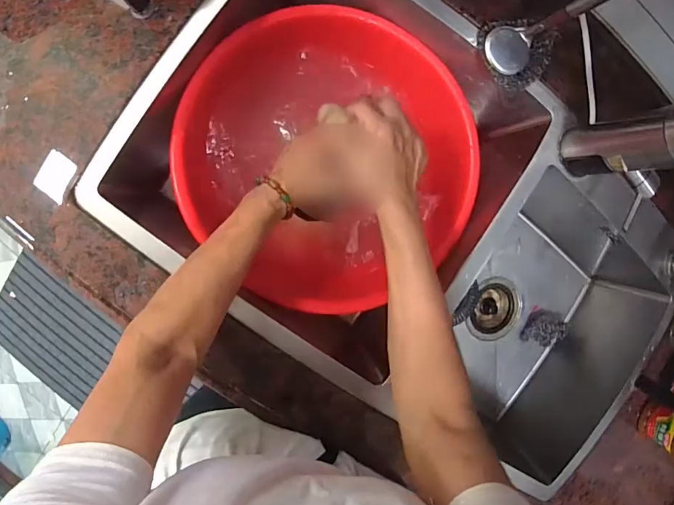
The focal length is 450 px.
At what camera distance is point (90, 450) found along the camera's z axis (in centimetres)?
22.8

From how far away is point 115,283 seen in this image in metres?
0.439

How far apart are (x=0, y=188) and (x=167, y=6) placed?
28.9 cm

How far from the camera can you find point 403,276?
41.4 cm

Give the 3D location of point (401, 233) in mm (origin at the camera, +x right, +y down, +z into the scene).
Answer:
(61, -17, 417)

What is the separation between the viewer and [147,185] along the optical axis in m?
0.586

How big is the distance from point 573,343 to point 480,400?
0.198 metres

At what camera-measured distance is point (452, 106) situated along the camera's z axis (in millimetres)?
559

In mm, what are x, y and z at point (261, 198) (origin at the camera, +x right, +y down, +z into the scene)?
(-76, -55, 452)

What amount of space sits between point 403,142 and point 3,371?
4.980 feet

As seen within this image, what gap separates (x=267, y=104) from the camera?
1.936ft

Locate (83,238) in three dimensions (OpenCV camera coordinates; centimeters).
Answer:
(-27.1, -1.2, 43.0)

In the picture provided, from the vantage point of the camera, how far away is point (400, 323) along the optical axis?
1.369 feet

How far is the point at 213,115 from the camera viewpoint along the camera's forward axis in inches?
22.44

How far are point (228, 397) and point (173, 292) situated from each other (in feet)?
0.523

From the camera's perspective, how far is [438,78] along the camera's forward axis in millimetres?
547
